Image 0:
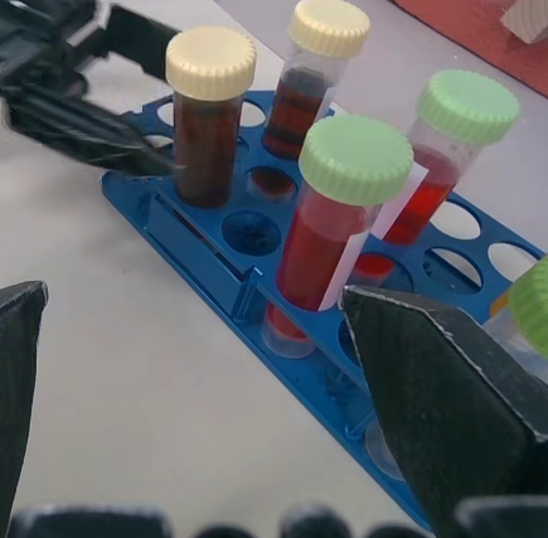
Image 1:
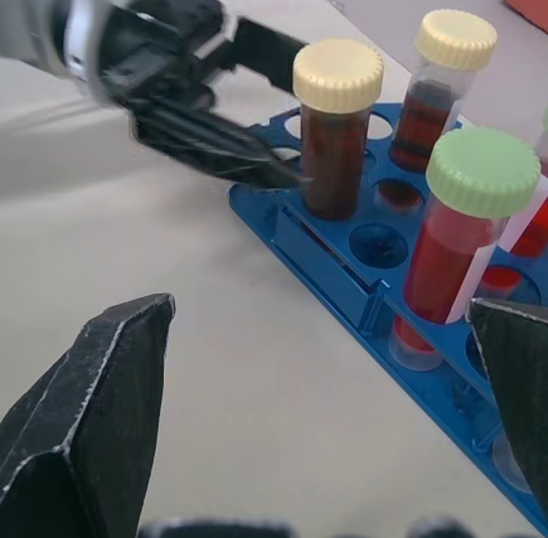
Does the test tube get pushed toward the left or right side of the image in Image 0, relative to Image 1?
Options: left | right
left
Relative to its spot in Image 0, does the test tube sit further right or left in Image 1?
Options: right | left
right
